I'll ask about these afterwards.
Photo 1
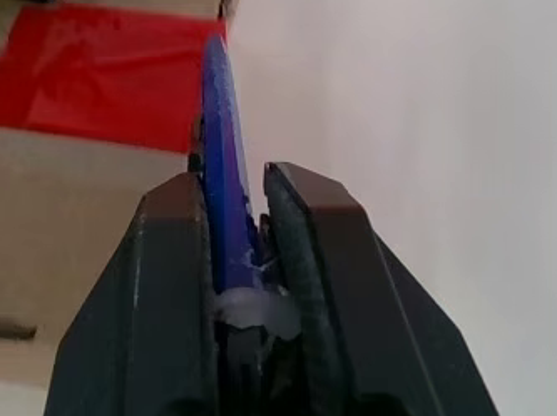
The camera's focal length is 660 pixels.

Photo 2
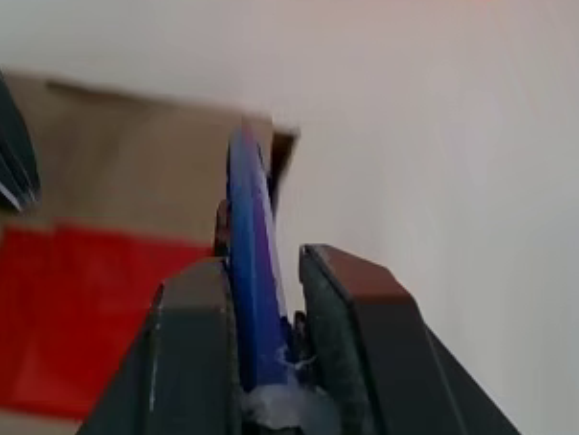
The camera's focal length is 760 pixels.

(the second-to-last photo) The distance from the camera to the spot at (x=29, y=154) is 15.9 centimetres.
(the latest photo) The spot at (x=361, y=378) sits 6.9 centimetres from the camera.
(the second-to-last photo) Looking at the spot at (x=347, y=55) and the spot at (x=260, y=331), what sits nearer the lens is the spot at (x=260, y=331).
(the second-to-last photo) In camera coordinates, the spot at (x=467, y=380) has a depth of 6.5 centimetres.
